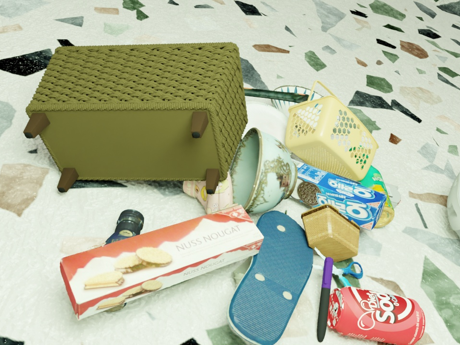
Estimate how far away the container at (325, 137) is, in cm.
92.6
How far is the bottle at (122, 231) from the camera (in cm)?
65.1
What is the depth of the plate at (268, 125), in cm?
92.3
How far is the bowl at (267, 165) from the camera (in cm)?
80.9
